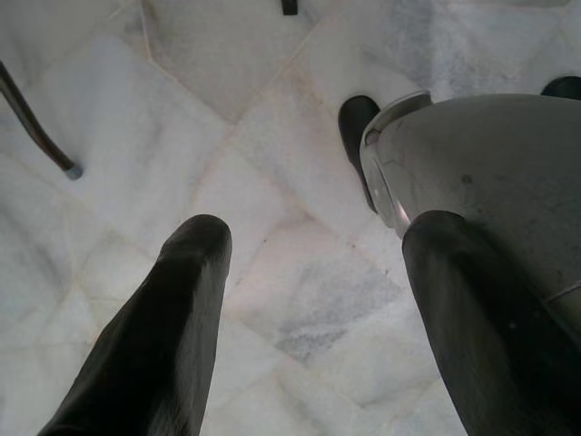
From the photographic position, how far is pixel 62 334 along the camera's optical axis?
705 mm

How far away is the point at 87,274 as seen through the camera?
0.664 m

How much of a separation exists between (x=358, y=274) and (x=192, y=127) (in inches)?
14.18

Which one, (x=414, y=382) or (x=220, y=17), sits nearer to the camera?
(x=220, y=17)

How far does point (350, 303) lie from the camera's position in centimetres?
63.2

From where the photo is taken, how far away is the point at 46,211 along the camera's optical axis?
24.96 inches

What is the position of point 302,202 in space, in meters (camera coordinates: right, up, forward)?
(0.018, 0.030, 0.591)

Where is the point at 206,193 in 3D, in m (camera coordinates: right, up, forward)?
(-0.140, 0.044, 0.601)

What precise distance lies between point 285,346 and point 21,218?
0.525m

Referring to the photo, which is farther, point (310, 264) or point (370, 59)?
point (310, 264)

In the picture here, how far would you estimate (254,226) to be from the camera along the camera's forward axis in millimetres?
610

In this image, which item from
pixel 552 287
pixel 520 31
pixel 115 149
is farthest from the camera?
pixel 115 149

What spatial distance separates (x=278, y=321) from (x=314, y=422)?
9.07 inches

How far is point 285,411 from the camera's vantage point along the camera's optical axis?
0.705m

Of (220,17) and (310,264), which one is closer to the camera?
(220,17)

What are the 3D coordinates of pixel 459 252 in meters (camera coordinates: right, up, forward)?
(0.037, -0.007, 0.080)

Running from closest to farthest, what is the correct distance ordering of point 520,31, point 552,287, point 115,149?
point 552,287 < point 520,31 < point 115,149

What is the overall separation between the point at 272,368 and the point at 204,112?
47.0cm

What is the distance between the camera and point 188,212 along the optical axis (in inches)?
24.14

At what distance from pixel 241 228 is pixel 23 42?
437 mm

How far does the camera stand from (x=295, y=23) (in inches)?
20.40

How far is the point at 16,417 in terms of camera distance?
2.537 ft
